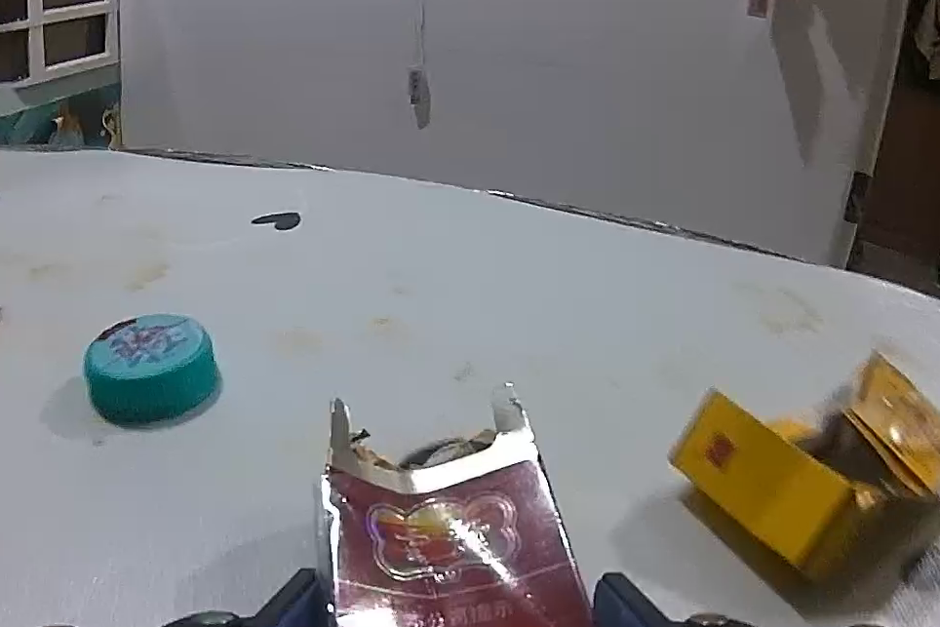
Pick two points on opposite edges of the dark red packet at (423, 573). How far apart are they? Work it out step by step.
Real span ≈ 4.8 cm
Endpoints: (331, 579), (575, 564)
Apparent span = √((575 - 331)² + (579 - 564)²) = 244 px
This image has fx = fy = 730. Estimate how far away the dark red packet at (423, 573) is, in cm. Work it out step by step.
Distance from the camera = focal length × real span / apparent span = 730 × 4.8 / 244 = 14.4 cm
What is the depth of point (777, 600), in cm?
18.2
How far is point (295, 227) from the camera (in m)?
0.38
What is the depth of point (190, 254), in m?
0.35
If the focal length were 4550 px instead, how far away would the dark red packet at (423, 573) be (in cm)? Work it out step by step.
Distance from the camera = focal length × real span / apparent span = 4550 × 4.8 / 244 = 89.5 cm
